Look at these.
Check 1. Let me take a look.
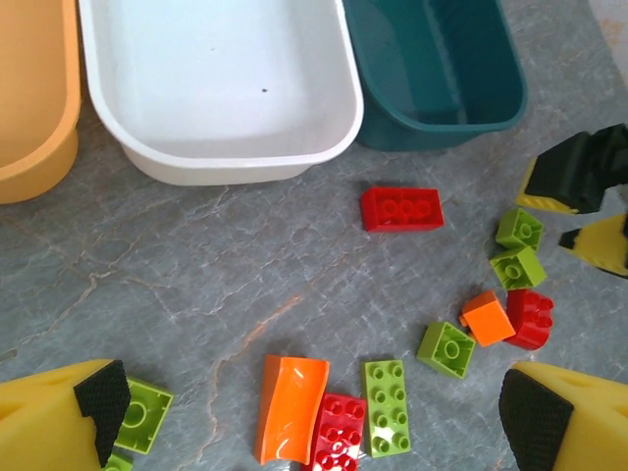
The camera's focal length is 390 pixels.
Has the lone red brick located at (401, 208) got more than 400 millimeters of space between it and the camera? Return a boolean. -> false
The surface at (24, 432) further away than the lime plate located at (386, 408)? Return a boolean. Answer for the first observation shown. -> false
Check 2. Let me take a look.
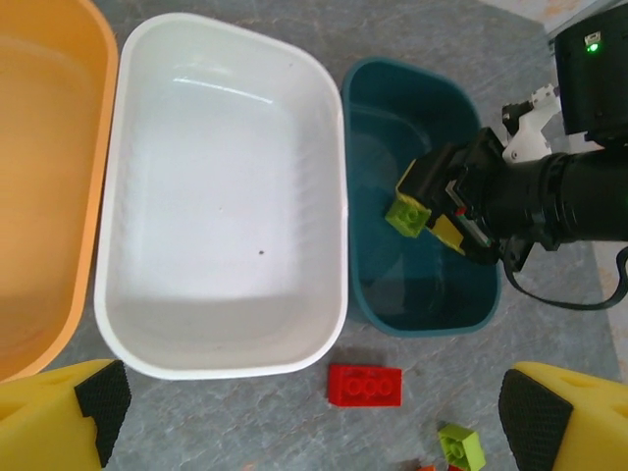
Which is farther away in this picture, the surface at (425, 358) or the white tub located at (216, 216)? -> The surface at (425, 358) is the more distant one.
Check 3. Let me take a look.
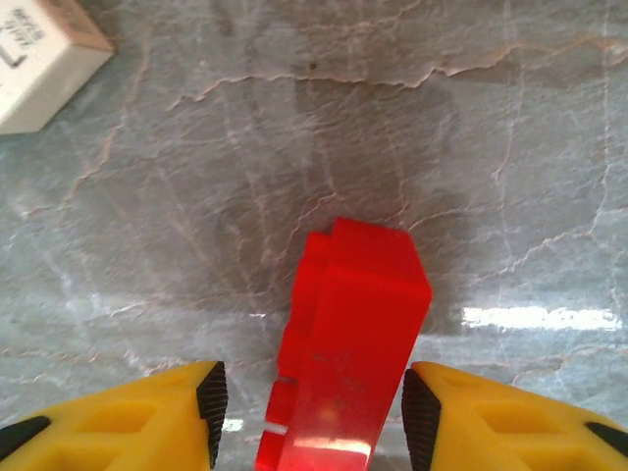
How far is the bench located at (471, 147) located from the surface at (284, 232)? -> Close to 49 millimeters.
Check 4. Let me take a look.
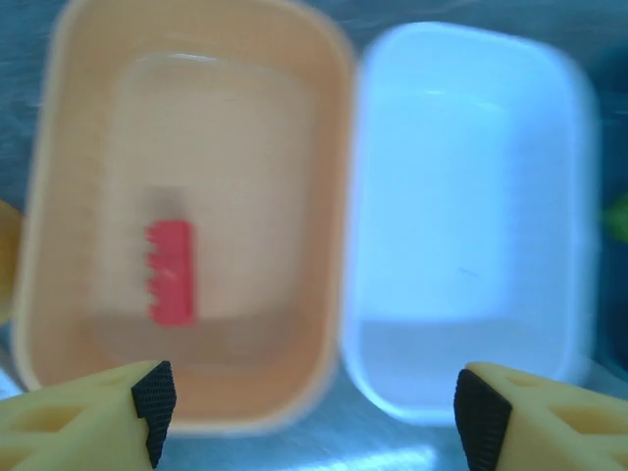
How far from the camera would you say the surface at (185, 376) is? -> Close to 252 millimeters.
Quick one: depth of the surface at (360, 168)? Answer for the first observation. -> That's 326 millimeters.
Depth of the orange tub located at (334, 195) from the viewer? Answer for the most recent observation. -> 243 millimeters.
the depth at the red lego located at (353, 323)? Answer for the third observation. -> Approximately 71 millimeters.
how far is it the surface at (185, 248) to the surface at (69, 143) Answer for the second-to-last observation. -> Straight line: 39 millimeters.
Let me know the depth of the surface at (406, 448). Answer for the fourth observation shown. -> Maybe 293 millimeters.
